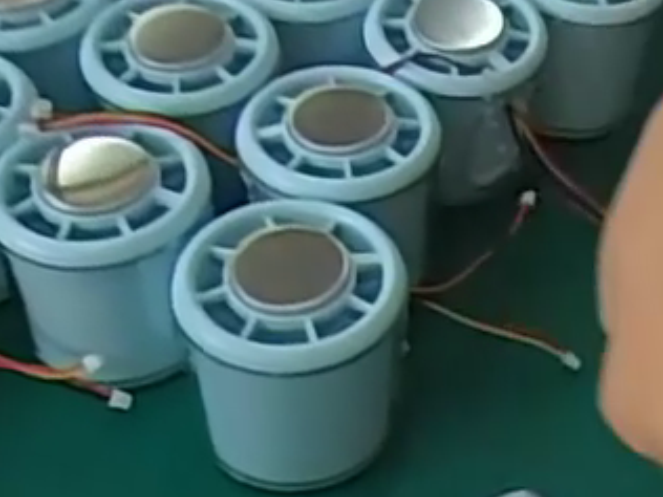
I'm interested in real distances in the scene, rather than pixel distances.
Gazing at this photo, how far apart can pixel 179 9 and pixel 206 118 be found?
0.043m

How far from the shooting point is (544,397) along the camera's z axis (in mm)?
364

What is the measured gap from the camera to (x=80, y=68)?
1.285ft

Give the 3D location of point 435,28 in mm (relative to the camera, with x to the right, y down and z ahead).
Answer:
(33, -70, 396)

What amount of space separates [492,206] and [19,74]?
15.4 cm

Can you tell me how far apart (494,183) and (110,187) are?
128 millimetres

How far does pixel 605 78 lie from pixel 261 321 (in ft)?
0.571

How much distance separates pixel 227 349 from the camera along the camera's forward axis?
1.007ft

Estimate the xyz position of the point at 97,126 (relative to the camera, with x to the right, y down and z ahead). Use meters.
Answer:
(-0.063, -0.034, 0.357)

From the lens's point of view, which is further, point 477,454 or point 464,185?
point 464,185

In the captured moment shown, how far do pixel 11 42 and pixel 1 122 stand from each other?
0.037 meters

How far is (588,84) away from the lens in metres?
0.425

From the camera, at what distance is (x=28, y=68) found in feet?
1.301

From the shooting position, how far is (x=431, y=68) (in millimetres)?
382

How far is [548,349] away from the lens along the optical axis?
14.28 inches

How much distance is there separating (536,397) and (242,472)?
88 mm

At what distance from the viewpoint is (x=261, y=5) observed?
1.346 ft

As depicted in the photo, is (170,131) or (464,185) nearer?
(170,131)

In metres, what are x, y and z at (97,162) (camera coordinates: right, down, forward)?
(-0.063, -0.024, 0.358)

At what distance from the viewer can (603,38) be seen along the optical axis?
0.410 meters
